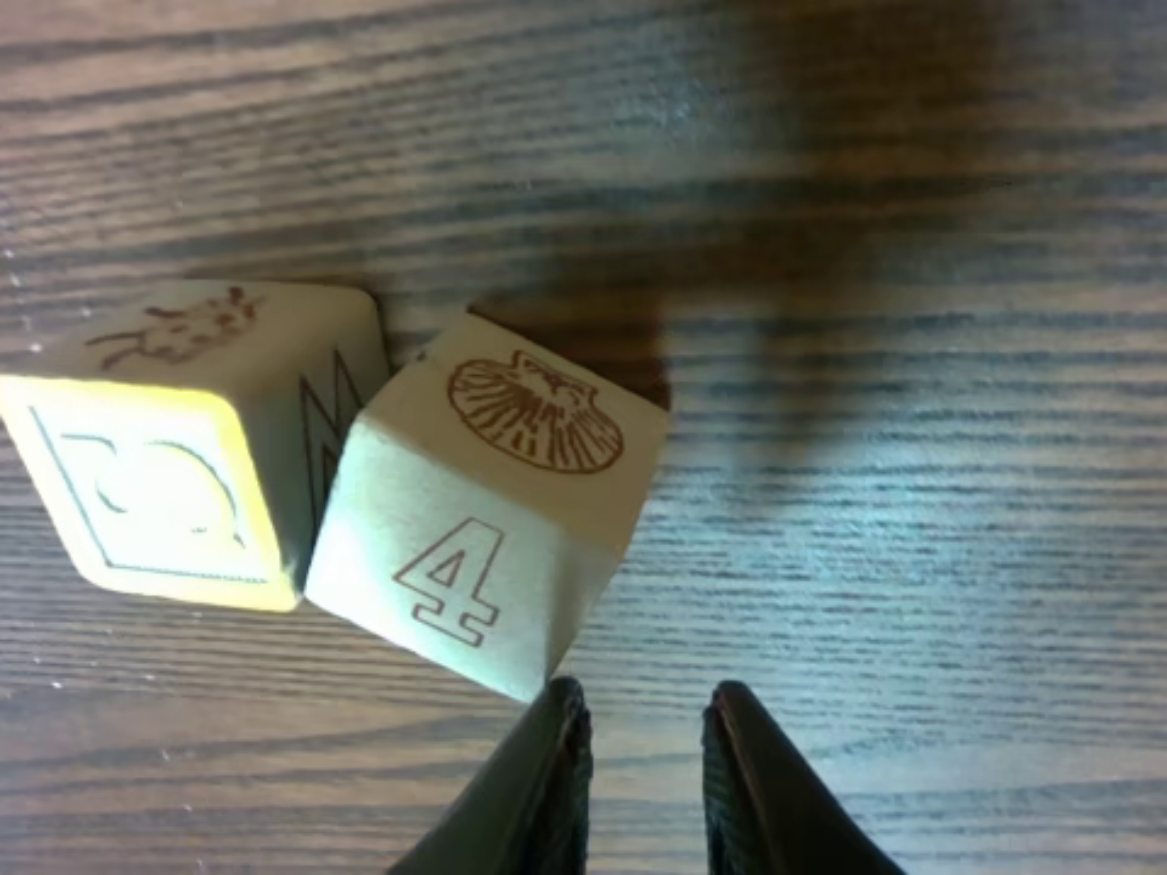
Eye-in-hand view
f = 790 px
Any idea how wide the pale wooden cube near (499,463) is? 2.9 cm wide.
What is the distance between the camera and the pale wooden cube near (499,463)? The pale wooden cube near (499,463) sits about 8.2 cm away.
